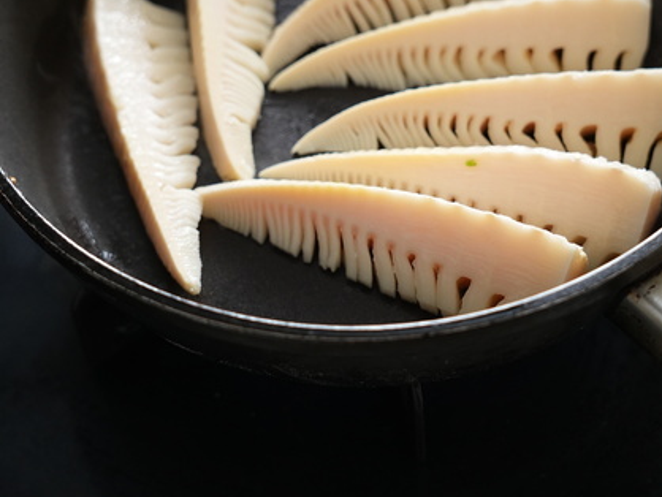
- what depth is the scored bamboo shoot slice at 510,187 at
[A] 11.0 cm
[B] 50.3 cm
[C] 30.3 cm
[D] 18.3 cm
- B
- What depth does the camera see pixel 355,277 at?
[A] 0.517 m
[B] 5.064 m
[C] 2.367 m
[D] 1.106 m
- A
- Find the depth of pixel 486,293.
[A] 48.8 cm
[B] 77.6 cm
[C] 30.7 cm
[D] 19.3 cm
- A
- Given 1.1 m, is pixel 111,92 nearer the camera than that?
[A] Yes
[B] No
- A
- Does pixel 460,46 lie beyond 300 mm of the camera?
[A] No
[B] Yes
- B
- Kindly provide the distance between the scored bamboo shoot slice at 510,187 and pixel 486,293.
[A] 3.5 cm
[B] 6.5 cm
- A
